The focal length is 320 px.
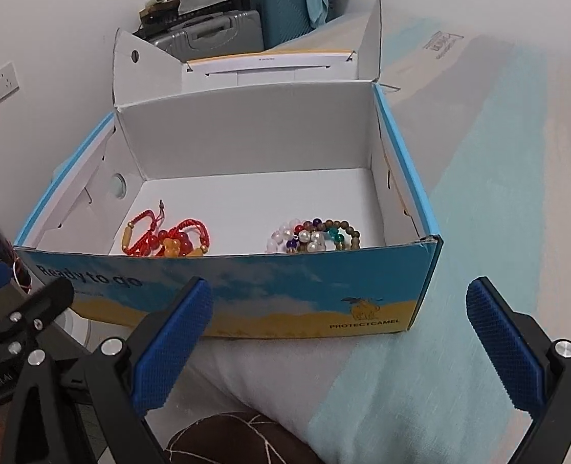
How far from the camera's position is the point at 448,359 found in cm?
21.4

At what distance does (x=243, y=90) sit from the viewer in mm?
331

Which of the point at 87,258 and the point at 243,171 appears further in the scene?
the point at 243,171

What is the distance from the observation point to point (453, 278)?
0.863 feet

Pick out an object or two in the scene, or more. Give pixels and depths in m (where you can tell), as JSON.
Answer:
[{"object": "mixed-colour bead bracelets", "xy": [314, 237]}, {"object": "bed", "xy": [514, 189], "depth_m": 0.328}]

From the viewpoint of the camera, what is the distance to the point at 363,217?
333 mm

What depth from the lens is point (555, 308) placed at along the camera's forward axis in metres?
0.21

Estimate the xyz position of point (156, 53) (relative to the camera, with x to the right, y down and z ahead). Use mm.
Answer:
(-233, -287, 439)

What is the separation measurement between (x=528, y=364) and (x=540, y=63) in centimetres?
115.0

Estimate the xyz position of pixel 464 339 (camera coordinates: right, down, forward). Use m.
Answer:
(0.144, 0.095, 0.221)

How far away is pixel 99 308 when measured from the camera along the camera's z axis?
0.824 ft

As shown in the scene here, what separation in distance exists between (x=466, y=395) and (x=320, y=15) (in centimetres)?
136.9

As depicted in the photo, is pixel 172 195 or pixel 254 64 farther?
pixel 254 64

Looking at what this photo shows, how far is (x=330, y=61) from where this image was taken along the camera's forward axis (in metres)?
0.51

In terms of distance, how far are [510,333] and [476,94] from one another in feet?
2.24

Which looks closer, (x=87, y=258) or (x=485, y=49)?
(x=87, y=258)

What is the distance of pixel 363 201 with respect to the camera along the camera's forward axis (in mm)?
350

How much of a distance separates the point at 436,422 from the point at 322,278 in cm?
14.3
